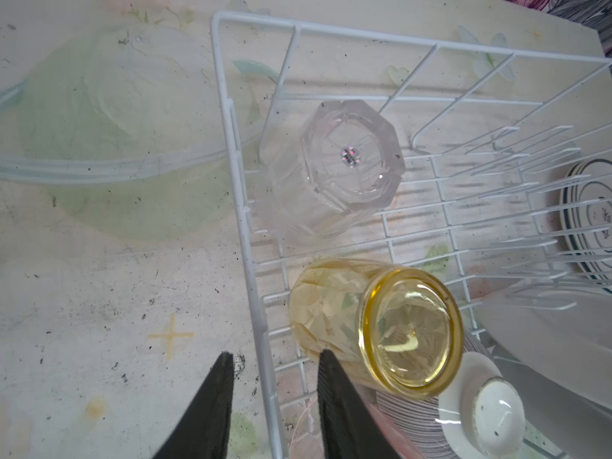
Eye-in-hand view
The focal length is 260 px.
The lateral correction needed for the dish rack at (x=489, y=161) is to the right.
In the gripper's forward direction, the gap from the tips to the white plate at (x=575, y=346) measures 74 mm.
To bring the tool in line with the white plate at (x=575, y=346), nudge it right.
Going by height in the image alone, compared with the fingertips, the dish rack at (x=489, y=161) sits higher.
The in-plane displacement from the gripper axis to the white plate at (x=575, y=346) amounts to 234 mm right and 84 mm down.
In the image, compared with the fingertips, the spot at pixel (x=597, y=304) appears higher.
